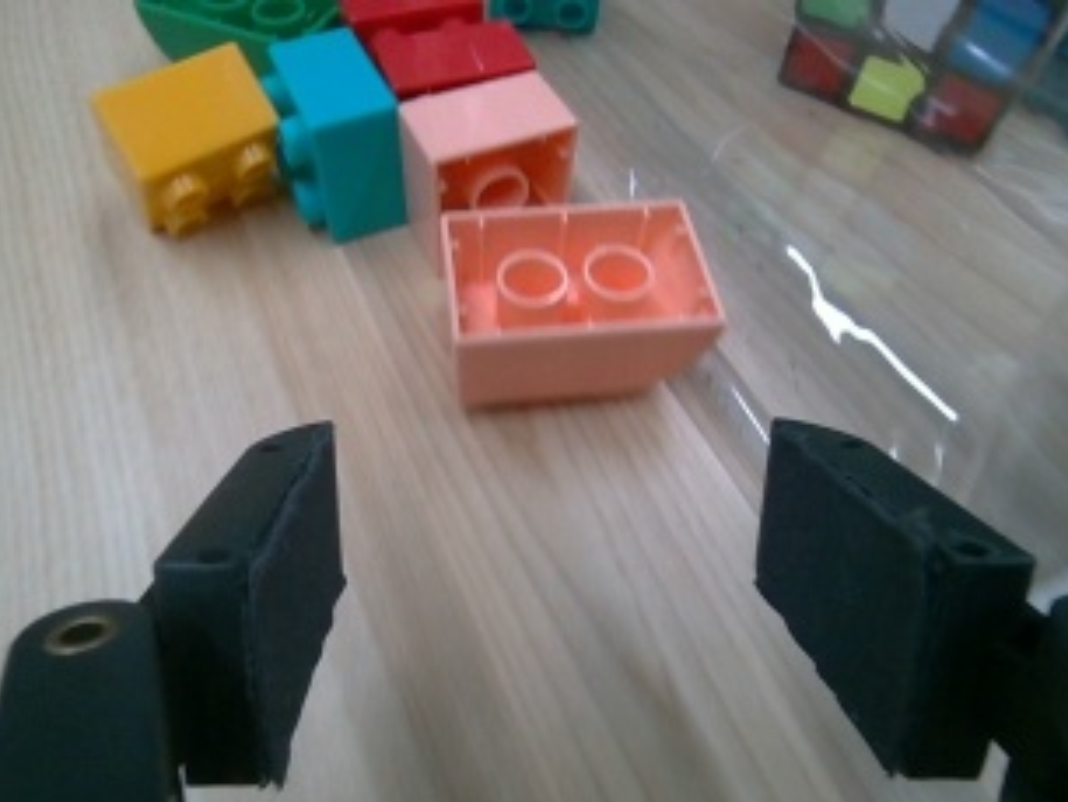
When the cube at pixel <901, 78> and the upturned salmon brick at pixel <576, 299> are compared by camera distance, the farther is the cube.
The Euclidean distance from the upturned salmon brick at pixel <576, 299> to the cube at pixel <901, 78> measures 11.7 centimeters.
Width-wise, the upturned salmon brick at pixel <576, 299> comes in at 4.7 centimeters.
